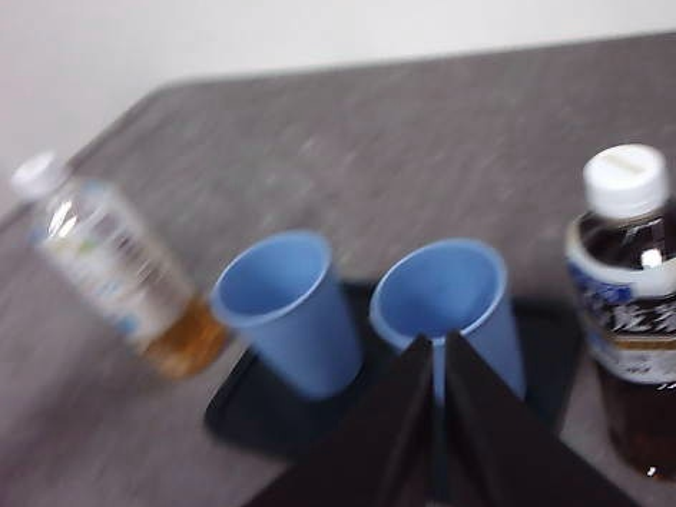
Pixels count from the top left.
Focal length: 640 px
Operator: To move the view from the bottle located at [639, 244] over to the blue cup located at [278, 295], should the camera pan right or left?
[a] left
[b] right
Robot: [a] left
Operator: If the gripper traveled in a straight line from the camera to each object, which trip would be shorter, the blue cup located at [278, 295] or the bottle located at [639, 244]?
[a] the bottle
[b] the blue cup
Robot: [a] the bottle
Operator: Which side edge of the frame is the bottle located at [639, 244] farthest from: left or right?
[a] right
[b] left
Robot: [b] left
Operator: Would a depth camera at this viewpoint give the blue cup located at [278, 295] a greater depth reading than the bottle located at [639, 244]?
[a] yes
[b] no
Robot: [a] yes
